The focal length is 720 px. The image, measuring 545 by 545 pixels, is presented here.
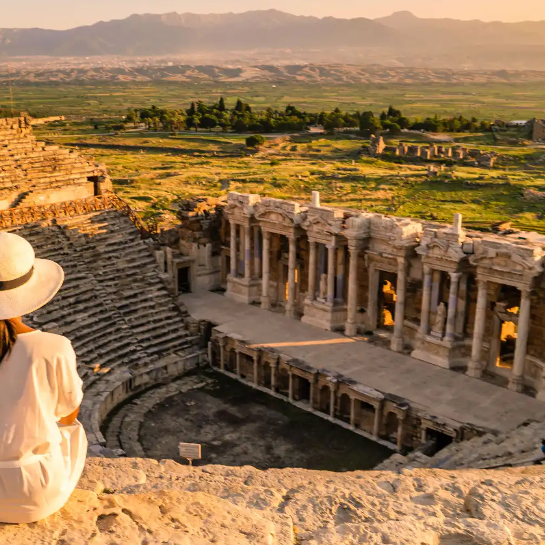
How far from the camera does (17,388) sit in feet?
19.5

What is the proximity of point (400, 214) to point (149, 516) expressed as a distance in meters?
49.5

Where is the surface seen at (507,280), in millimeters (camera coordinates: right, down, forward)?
(8233, 282, 25435)

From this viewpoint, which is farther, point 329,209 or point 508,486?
point 329,209

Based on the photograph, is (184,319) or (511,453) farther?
(184,319)

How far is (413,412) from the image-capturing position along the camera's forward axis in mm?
24054

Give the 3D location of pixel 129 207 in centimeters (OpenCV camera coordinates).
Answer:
(-707, -320, 3548)

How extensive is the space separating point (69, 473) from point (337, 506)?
435 centimetres

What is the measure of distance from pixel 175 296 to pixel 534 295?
1555cm

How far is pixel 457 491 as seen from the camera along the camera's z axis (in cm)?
1118

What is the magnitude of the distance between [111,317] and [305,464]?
35.6 feet

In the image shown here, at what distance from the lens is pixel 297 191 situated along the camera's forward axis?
65.0 m

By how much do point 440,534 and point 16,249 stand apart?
5.66m

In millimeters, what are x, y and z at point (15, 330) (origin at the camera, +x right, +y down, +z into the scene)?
(-2107, 479, 5914)

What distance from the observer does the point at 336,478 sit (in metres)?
12.5

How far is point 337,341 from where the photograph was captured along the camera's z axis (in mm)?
29848

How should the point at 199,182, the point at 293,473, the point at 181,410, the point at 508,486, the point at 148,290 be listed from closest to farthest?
the point at 508,486
the point at 293,473
the point at 181,410
the point at 148,290
the point at 199,182

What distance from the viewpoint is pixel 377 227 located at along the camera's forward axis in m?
29.3

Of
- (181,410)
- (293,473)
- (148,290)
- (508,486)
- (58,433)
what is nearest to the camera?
(58,433)

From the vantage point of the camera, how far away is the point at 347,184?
6764cm

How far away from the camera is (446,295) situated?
28091 mm

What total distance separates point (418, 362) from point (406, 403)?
386 centimetres

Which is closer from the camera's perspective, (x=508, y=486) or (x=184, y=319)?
(x=508, y=486)
